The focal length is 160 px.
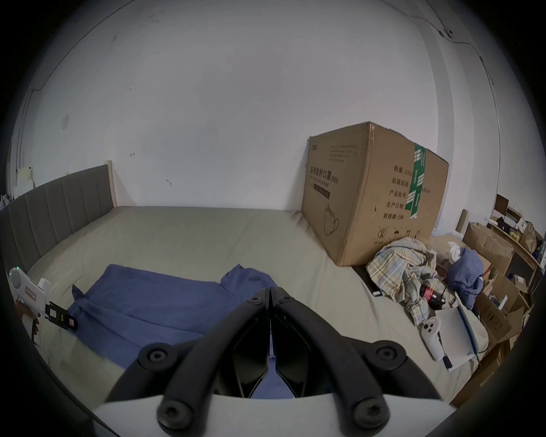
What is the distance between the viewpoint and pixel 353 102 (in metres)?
0.826

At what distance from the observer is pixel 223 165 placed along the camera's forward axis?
944 millimetres

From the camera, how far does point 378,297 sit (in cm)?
38.4

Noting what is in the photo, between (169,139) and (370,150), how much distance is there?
1104 mm

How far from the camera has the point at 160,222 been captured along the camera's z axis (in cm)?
73.2

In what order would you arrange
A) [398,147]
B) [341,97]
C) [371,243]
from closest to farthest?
[398,147] < [371,243] < [341,97]

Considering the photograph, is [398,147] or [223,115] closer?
[398,147]

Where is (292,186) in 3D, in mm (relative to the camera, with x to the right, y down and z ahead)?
(129, -215, 1039)

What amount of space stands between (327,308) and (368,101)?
1.281 metres

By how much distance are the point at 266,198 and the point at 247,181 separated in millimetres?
163

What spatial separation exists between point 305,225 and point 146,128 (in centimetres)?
124.7

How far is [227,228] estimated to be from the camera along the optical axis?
747 mm

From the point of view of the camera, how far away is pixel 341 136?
1.742ft

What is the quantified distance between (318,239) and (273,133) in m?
0.675

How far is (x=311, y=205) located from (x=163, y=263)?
75.2cm

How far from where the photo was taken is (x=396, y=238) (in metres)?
0.511

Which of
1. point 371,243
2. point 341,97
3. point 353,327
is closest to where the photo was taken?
point 353,327

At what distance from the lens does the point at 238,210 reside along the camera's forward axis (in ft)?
3.267

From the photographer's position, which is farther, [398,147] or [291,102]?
[291,102]

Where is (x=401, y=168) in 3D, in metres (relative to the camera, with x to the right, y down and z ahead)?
(0.425, -0.169, 0.407)

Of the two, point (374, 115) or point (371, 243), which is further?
point (374, 115)

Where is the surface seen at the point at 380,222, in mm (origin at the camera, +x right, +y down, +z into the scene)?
(367, 13, 477)

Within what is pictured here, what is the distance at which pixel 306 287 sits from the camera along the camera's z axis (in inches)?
17.08
